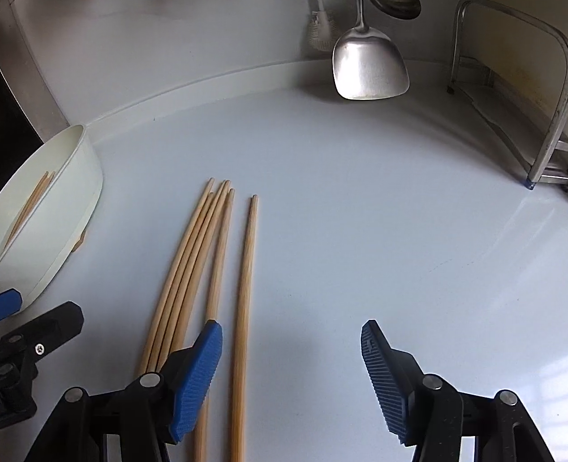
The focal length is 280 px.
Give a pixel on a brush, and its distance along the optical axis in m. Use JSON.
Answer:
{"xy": [321, 30], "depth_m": 0.298}

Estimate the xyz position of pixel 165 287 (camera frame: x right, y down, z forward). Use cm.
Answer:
(-8.8, 4.0, 18.9)

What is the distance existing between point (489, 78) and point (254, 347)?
47.7 cm

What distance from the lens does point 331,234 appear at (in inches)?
7.79

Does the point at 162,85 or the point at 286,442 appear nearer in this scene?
the point at 286,442

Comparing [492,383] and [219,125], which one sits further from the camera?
[219,125]

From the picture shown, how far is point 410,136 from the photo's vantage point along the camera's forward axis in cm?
26.0

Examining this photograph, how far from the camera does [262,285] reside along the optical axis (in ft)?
0.59

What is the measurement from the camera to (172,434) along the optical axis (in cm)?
5.7

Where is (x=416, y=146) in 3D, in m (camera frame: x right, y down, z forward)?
(0.133, -0.089, 0.248)

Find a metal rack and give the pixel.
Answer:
(559, 106)

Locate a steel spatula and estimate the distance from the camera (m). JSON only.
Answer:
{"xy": [368, 65], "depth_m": 0.274}

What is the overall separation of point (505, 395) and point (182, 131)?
0.41 metres

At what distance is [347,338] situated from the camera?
0.491ft

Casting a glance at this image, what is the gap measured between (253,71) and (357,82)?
15.8cm

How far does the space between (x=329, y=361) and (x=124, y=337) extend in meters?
0.15

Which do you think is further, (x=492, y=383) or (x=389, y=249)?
(x=389, y=249)

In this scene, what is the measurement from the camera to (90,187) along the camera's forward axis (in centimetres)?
25.6

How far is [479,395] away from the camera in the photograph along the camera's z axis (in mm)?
109

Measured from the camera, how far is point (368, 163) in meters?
0.24
